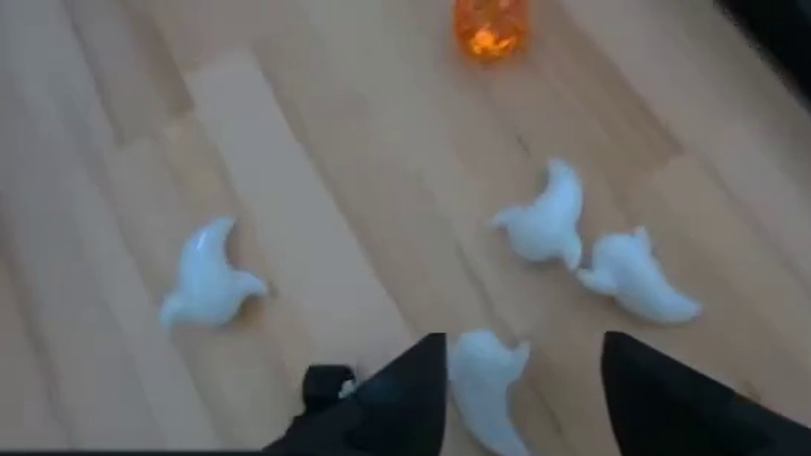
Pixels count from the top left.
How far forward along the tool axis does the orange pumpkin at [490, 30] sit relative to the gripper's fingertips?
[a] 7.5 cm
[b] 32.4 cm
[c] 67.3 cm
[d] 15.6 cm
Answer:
[a]
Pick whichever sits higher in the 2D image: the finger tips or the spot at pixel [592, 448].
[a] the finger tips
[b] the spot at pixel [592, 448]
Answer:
[a]
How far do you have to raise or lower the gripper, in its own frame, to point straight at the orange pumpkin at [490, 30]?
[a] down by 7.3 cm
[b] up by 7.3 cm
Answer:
[b]
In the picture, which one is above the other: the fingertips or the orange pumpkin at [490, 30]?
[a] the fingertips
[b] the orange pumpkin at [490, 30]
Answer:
[b]
